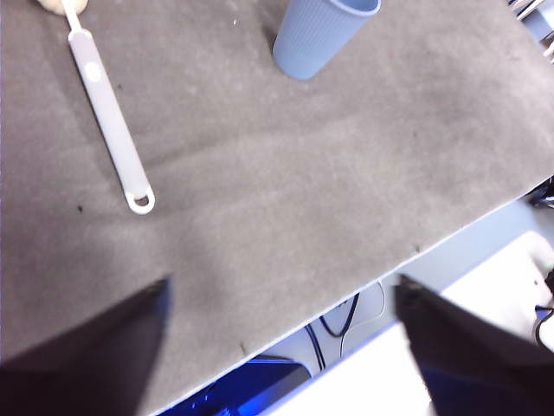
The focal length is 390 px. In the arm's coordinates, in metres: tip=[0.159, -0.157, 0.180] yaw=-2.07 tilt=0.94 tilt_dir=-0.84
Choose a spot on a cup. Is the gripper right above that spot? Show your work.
Cup: pixel (319, 35)
Going straight down, the gripper lands at: (179, 361)
Error right in the image ≈ 0.078 m
Error up in the image ≈ 0.271 m
Image right, in the arm's axes = (cos(yaw), sin(yaw)) = (cos(-2.07), sin(-2.07)) = (-0.479, -0.878)
Image up, in the arm's axes = (-sin(yaw), cos(yaw)) = (0.878, -0.479)
Move = error right × image right + error up × image up = 0.078 × (-0.479, -0.878) + 0.271 × (0.878, -0.479) = (0.201, -0.198) m
Target = tip + move = (0.159, -0.157) + (0.201, -0.198) = (0.360, -0.355) m
Length of the move = √(0.201² + (-0.198)²) = 0.282 m
Lined up (within 0.02 m)? 0.282 ≥ 0.02, so no
